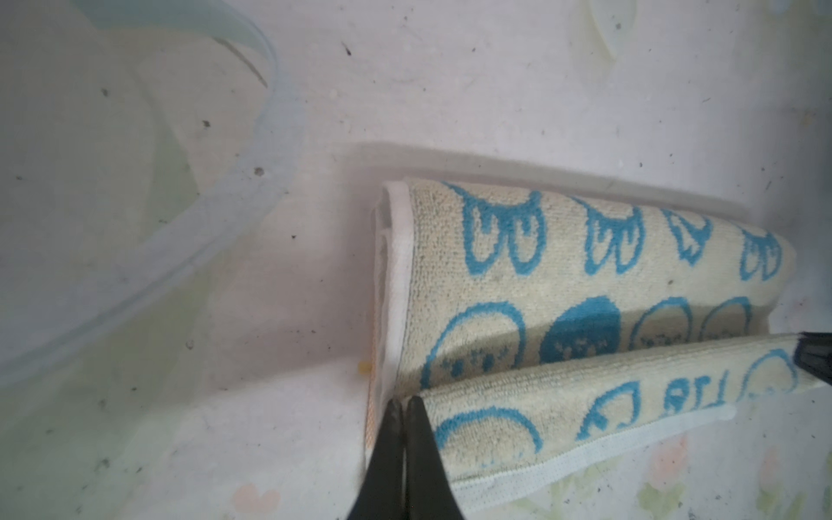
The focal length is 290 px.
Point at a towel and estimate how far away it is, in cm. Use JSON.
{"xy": [570, 320], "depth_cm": 12.5}
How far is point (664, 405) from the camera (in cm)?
14.5
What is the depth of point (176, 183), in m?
0.091
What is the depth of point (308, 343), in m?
0.109
